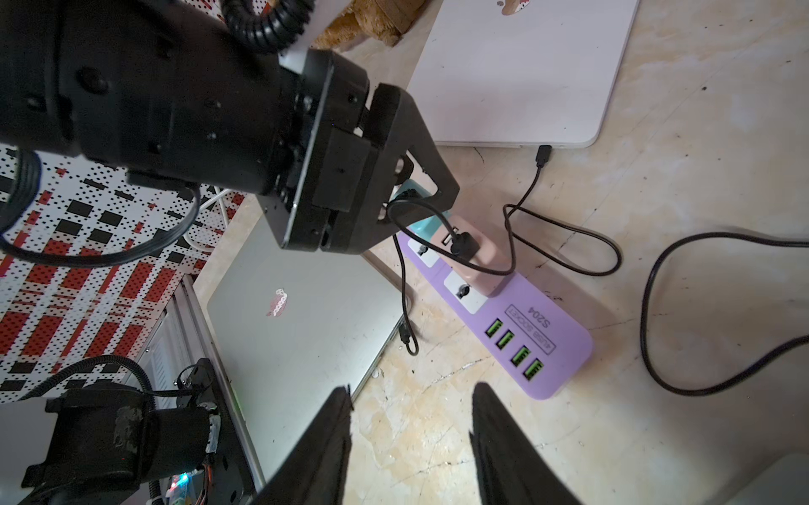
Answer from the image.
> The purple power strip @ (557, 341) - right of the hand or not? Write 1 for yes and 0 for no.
1
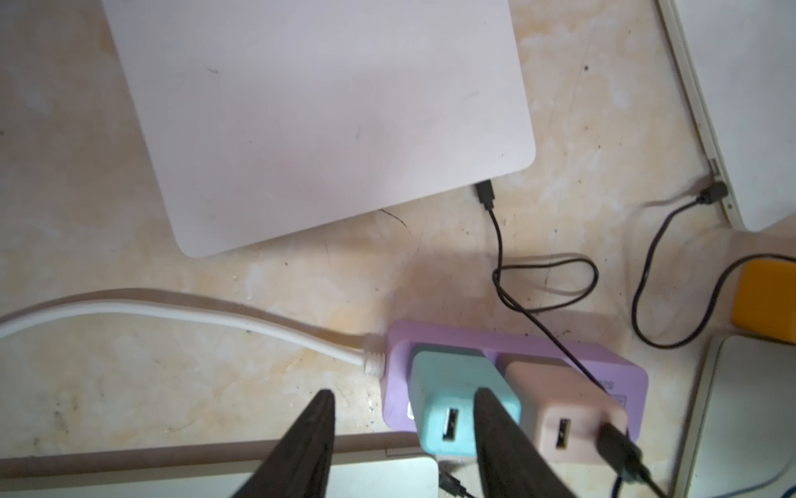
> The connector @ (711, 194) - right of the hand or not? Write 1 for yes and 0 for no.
1
